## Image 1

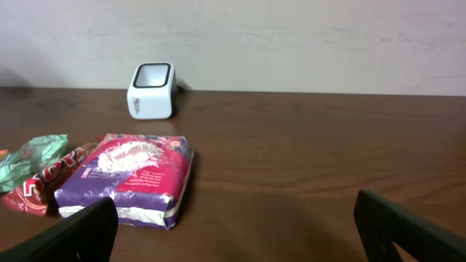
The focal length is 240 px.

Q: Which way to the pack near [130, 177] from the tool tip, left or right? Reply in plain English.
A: Left, judging by the image.
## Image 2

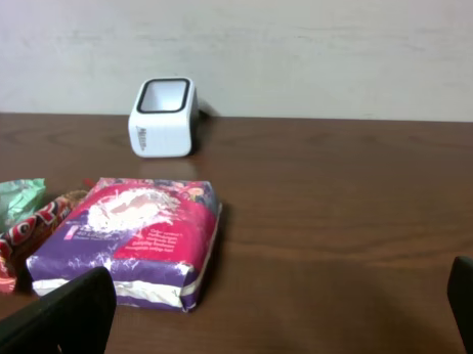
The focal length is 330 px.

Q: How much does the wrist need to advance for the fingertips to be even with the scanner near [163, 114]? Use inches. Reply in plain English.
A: 15.2 inches along the approach axis.
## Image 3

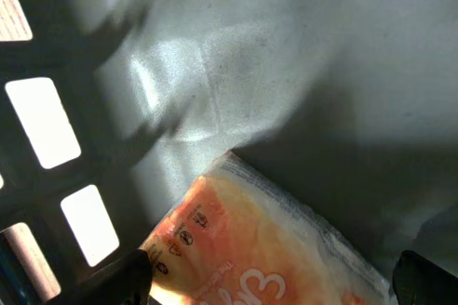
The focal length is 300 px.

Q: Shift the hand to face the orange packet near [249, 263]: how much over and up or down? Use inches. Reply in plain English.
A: Translate 0.2 inches to the left and 0.3 inches up.
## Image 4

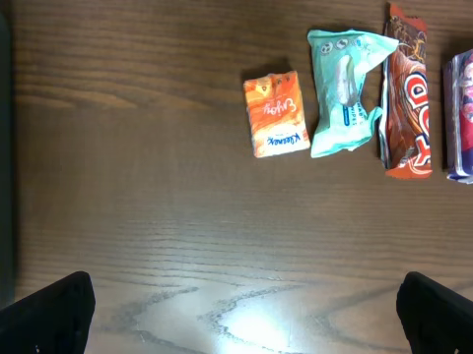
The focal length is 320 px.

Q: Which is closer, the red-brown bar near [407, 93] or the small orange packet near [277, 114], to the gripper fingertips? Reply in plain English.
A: It's the small orange packet.
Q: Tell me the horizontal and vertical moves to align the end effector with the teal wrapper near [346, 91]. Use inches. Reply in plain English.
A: About 3.6 inches to the right and 0.6 inches up.
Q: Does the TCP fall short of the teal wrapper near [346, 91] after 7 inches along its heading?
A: Yes.
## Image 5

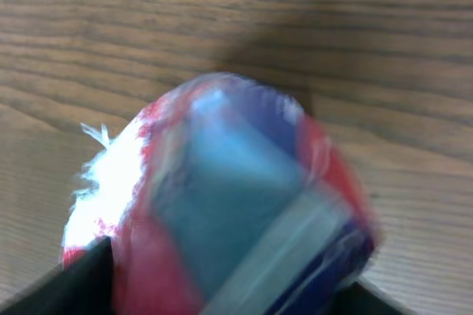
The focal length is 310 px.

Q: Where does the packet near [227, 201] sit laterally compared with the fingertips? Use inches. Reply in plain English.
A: 0.3 inches to the right.
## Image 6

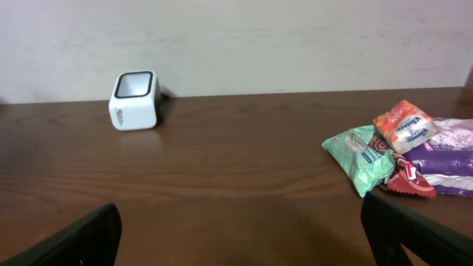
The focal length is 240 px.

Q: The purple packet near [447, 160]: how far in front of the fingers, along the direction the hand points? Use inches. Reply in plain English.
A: About 6.9 inches.
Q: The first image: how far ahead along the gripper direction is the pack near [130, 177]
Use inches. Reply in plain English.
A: 5.7 inches or so.
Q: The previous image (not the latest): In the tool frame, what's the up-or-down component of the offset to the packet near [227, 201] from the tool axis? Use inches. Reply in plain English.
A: 0.6 inches up in the tool frame.
